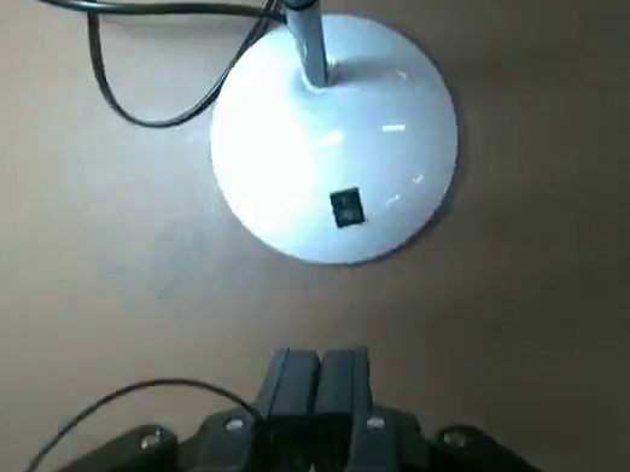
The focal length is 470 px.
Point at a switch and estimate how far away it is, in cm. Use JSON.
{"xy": [345, 208], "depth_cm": 24.8}
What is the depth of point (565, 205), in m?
0.274
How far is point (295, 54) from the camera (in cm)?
25.3
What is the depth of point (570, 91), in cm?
26.8
